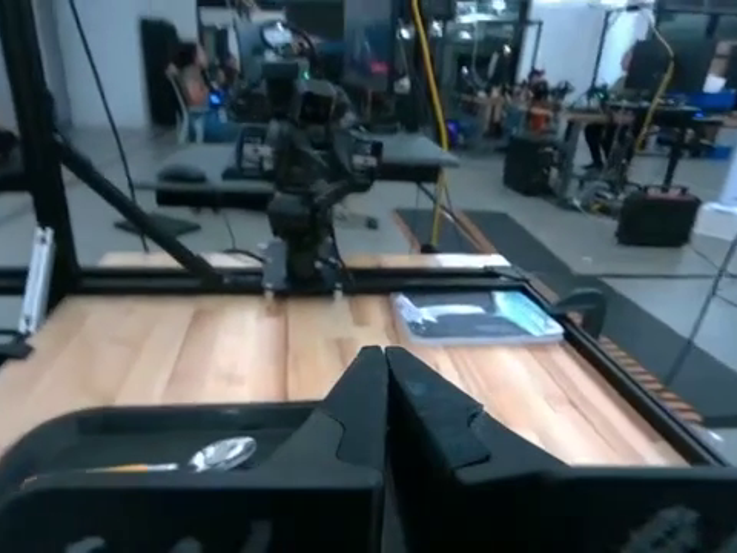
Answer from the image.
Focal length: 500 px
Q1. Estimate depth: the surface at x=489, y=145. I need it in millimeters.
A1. 5863 mm

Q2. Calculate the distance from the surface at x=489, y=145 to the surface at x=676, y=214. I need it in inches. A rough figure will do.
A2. 91 in

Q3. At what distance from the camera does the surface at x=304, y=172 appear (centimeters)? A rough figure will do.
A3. 61 cm

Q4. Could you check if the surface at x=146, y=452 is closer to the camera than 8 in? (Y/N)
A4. N

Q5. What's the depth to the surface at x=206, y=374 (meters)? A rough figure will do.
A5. 0.58 m

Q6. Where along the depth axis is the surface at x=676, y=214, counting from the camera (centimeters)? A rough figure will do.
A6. 411 cm

